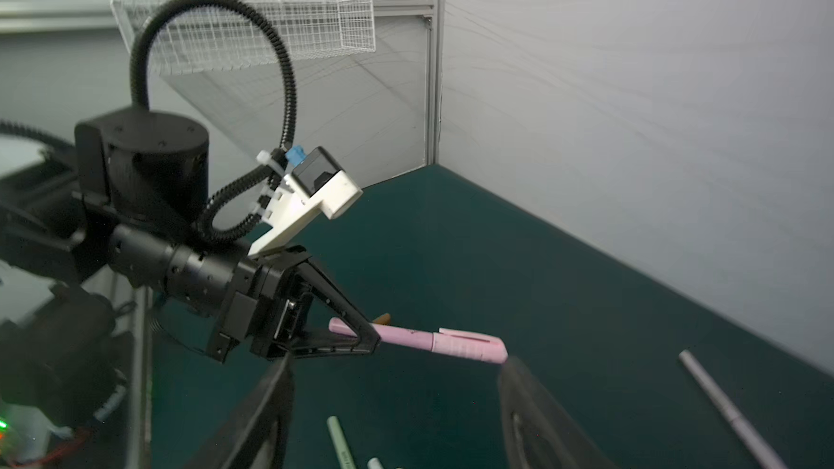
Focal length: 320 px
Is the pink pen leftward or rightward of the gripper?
right
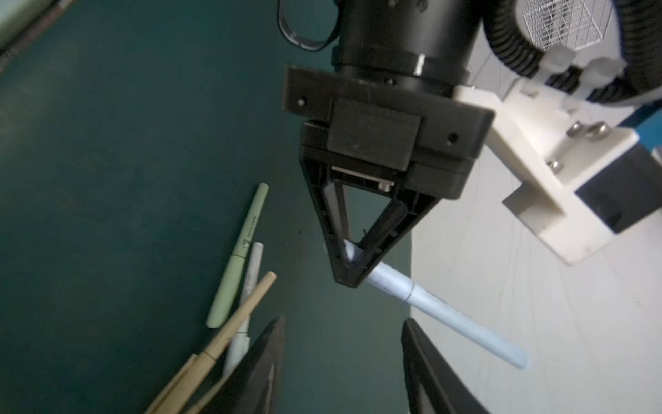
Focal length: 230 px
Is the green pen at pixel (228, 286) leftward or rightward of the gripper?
left
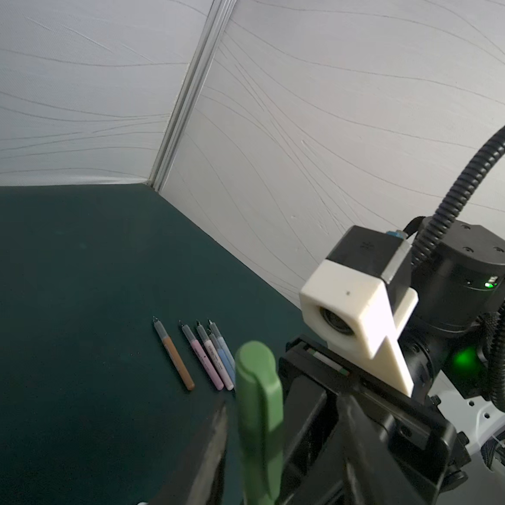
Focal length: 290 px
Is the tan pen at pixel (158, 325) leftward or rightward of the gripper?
left
